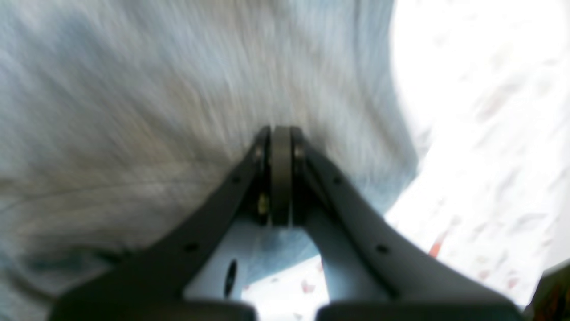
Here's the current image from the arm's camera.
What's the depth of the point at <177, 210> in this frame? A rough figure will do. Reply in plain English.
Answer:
The depth of the point at <177, 210> is 138 millimetres.
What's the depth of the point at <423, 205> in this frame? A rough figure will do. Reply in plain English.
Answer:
The depth of the point at <423, 205> is 160 millimetres.
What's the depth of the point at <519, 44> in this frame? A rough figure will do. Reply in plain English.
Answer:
The depth of the point at <519, 44> is 141 millimetres.
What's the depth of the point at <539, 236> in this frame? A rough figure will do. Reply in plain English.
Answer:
The depth of the point at <539, 236> is 176 millimetres.
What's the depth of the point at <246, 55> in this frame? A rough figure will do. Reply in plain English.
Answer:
The depth of the point at <246, 55> is 123 millimetres.
